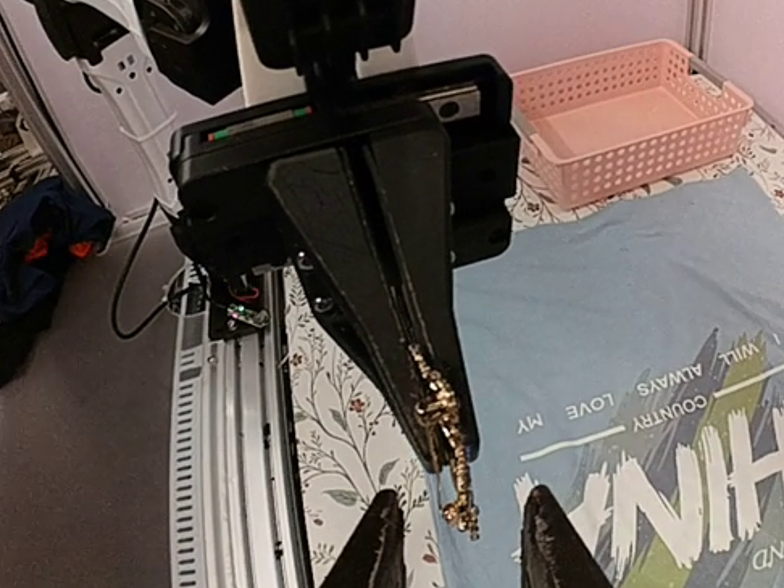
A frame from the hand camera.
How much reach is still needed along the approach axis to get level with the light blue T-shirt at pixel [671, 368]?
0.313 m or so.
Identify whether the light blue T-shirt is left or right of the gripper in the image.
Right, judging by the image.
